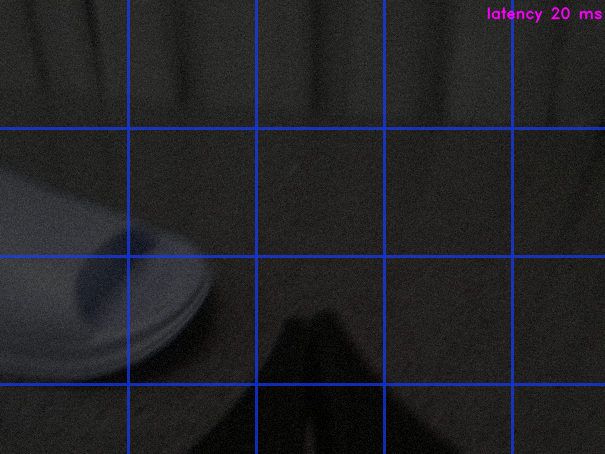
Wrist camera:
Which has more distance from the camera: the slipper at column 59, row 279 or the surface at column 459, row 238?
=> surface at column 459, row 238
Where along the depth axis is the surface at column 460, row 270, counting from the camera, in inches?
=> 11.8
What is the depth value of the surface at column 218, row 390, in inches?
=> 8.1
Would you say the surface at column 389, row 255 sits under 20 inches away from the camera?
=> yes
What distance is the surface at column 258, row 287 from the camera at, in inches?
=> 10.8
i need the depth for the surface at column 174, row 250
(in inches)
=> 10.1
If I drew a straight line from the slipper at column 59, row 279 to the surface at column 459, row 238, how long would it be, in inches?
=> 9.7
